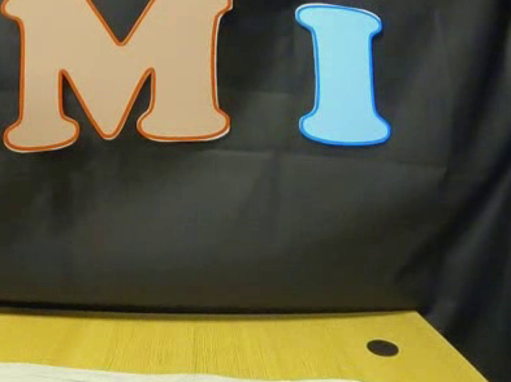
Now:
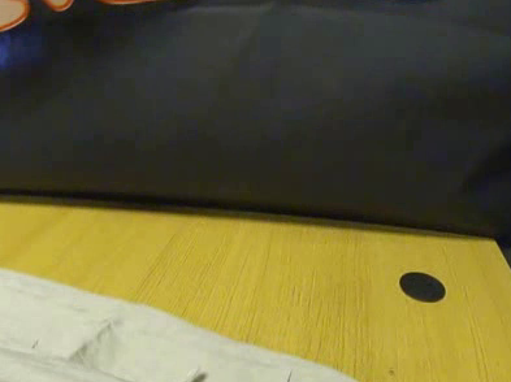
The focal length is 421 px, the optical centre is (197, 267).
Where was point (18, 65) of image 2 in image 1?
[49, 178]
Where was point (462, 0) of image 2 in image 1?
[399, 142]
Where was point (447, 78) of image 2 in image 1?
[385, 203]
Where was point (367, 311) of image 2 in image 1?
[356, 368]
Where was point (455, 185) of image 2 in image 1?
[389, 276]
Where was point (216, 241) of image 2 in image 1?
[228, 336]
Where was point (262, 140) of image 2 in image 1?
[258, 257]
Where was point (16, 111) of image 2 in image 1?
[46, 226]
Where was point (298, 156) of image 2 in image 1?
[283, 268]
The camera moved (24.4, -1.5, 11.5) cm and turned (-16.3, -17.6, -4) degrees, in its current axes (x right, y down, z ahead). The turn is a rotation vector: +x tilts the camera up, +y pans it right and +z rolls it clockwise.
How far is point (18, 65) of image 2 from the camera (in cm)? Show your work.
In image 1: (49, 178)
Lens distortion: too large to triangulate
Depth ≈ 50.6 cm
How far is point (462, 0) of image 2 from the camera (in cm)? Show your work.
In image 1: (399, 142)
Lens distortion: too large to triangulate
Depth ≈ 33.3 cm
